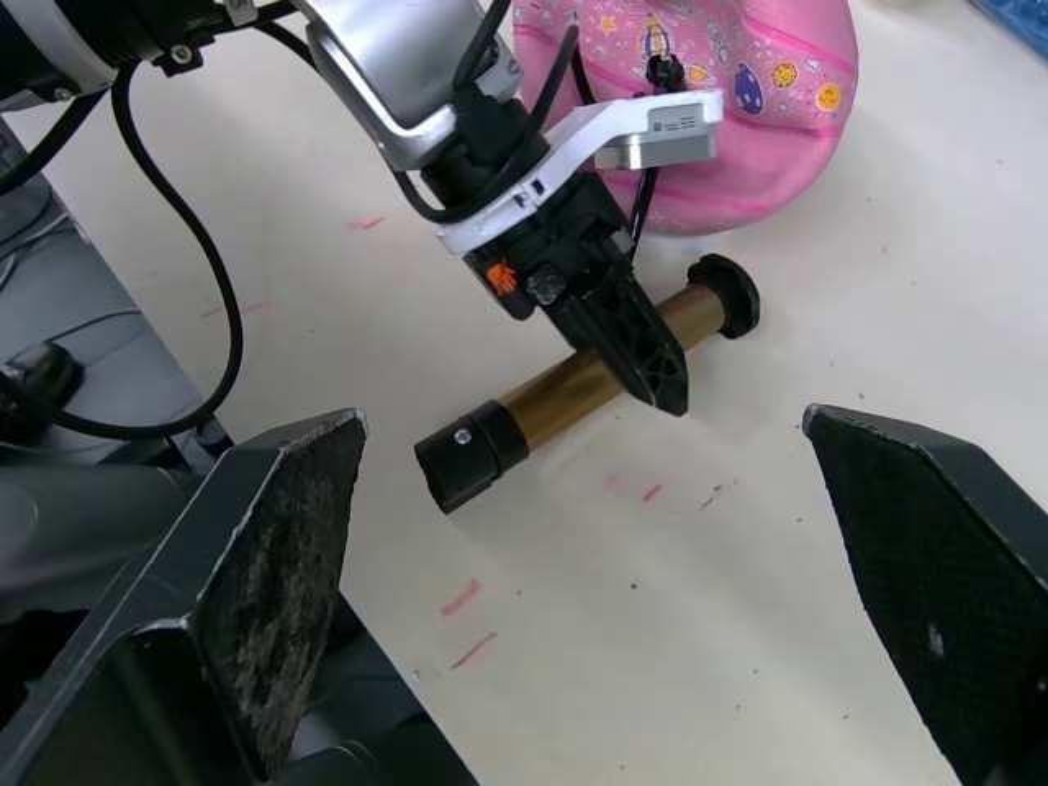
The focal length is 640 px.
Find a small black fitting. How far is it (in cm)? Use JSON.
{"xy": [714, 271], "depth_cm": 33.4}
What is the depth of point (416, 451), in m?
0.277
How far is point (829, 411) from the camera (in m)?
0.099
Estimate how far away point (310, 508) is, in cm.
7.8
